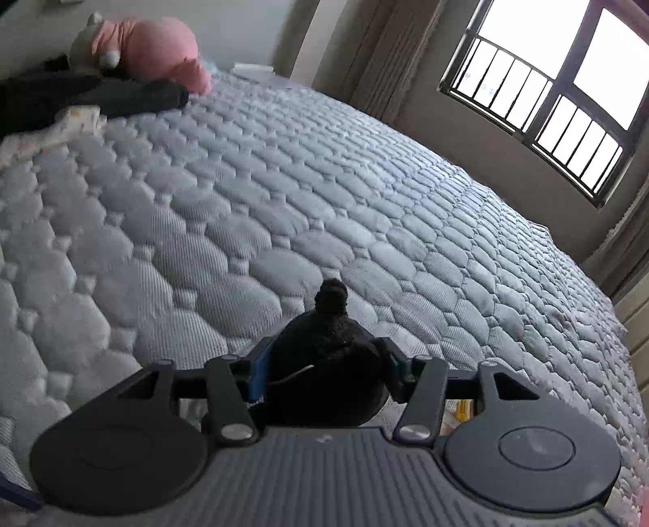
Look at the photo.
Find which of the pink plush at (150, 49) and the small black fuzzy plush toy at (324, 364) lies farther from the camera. pink plush
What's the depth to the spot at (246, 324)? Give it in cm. 25.6
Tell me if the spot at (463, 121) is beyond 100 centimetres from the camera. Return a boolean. true
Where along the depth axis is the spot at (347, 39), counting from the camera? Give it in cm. 143.0
